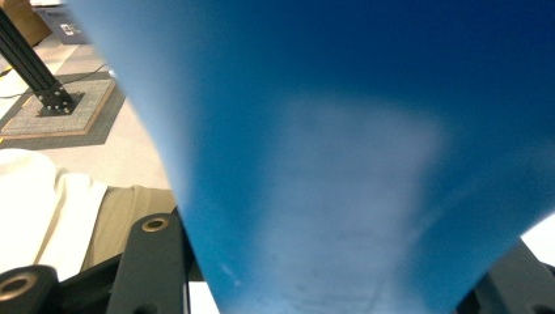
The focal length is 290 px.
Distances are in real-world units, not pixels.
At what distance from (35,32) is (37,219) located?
7.531 feet

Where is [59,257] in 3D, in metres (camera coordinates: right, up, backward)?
(-0.215, -0.099, -0.278)

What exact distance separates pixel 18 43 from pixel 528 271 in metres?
1.66

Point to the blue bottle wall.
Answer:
(340, 162)

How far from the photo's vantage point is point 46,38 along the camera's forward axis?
195.5 centimetres

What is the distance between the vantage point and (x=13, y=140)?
1274mm

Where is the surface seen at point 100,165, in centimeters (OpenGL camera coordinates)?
(-71.9, -3.7, -114.9)

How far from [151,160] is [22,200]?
2.955 ft

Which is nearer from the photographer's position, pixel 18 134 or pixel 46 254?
pixel 46 254

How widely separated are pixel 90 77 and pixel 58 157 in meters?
0.58

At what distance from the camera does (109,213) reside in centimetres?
32.9

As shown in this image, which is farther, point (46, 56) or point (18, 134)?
point (46, 56)

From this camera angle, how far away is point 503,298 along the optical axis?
0.05 meters

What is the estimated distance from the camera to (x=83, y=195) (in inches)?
13.26

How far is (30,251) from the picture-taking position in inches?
10.54

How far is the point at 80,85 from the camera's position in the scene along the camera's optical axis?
59.41 inches

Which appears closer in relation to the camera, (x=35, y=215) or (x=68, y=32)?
(x=35, y=215)

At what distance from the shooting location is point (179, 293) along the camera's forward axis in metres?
0.05
